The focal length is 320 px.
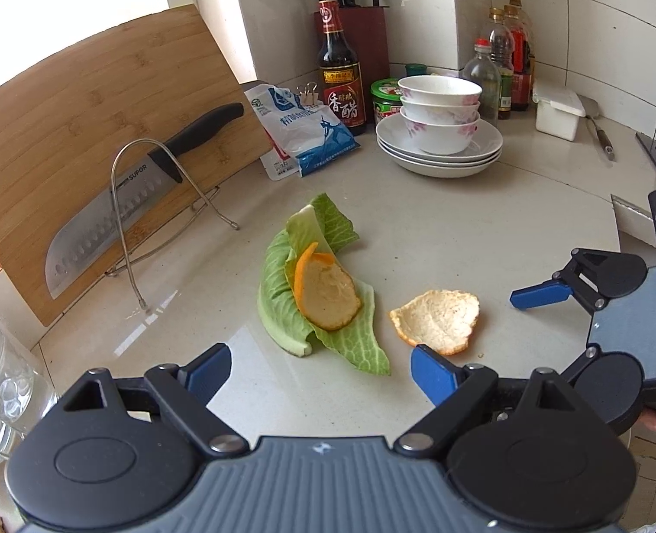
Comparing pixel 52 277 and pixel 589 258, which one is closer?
pixel 589 258

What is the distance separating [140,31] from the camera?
26.1cm

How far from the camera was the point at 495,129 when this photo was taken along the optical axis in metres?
0.40

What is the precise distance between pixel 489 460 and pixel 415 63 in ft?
2.15

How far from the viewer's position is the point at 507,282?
10.51 inches

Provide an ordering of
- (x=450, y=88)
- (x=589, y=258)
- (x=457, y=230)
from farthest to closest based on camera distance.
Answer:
(x=450, y=88), (x=457, y=230), (x=589, y=258)

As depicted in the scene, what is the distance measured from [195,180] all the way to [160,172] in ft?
0.15

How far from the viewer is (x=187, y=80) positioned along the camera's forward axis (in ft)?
1.04

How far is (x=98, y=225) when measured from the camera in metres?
0.26

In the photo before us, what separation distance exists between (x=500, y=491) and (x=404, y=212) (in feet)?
1.11

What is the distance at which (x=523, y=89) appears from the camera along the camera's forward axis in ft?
1.79

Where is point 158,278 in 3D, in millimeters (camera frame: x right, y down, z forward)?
(-194, 13, 335)

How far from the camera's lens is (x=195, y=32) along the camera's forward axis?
311 millimetres

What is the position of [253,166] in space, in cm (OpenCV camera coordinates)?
(-11.9, -16.1, 49.6)

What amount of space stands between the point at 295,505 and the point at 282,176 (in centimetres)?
45.2

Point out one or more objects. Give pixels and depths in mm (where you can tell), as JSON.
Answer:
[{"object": "knife", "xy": [143, 184], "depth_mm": 288}, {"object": "green cabbage leaf", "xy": [281, 301], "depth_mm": 249}, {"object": "bamboo cutting board", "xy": [87, 124], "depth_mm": 241}, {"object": "vinegar bottle", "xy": [340, 81], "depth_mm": 457}, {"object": "salt bag", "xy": [304, 132], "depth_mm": 432}, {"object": "glass jar", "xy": [4, 396]}]

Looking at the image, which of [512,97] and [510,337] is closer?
[510,337]

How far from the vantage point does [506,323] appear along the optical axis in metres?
0.24
